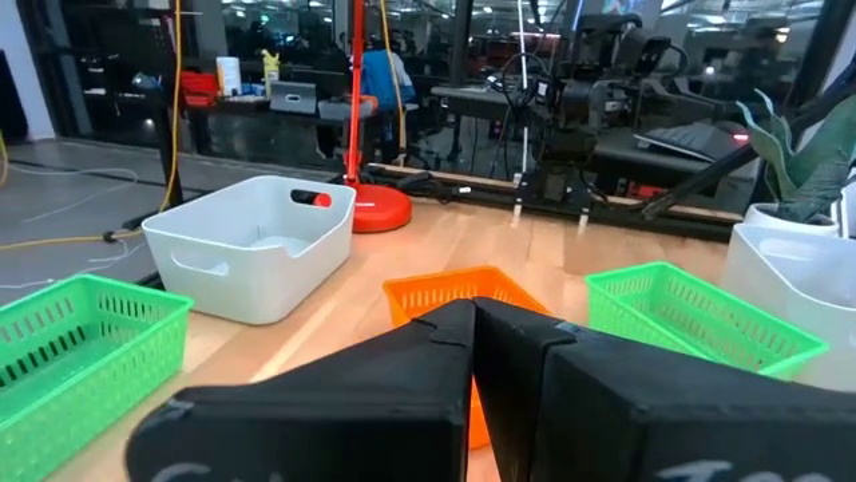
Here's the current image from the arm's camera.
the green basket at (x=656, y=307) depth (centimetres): 44.8
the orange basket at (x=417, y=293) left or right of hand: left
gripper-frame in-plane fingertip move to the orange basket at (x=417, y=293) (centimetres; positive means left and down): [2.3, 11.2]
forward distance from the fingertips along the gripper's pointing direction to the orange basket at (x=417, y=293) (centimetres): 24.1
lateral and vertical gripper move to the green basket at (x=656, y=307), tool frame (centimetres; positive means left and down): [-22.2, 15.8]
